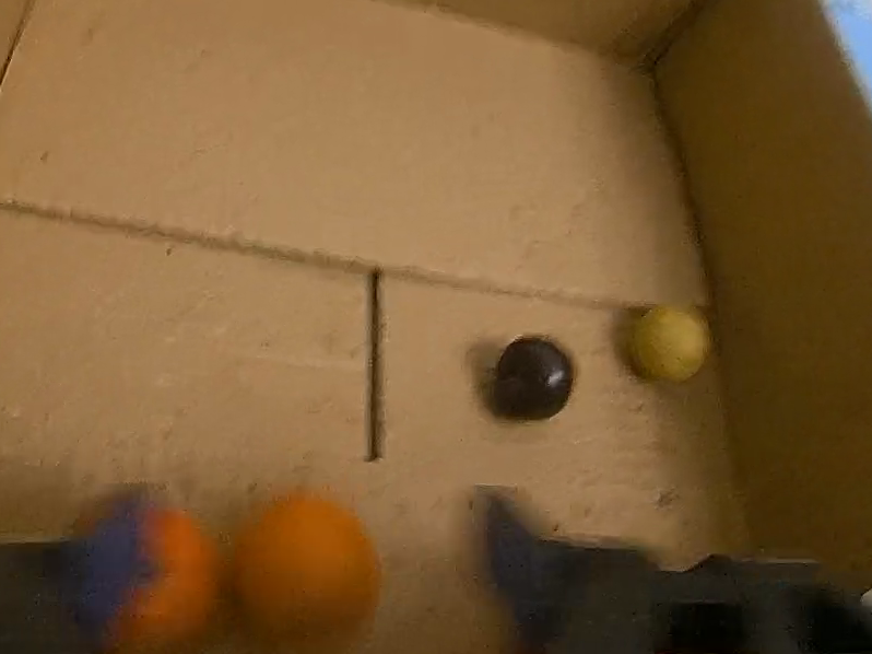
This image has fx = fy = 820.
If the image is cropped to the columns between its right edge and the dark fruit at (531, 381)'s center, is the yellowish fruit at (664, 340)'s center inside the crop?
yes
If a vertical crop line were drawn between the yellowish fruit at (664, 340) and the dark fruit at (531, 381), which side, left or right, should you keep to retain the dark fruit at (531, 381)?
left
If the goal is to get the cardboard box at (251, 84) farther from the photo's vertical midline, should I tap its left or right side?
right
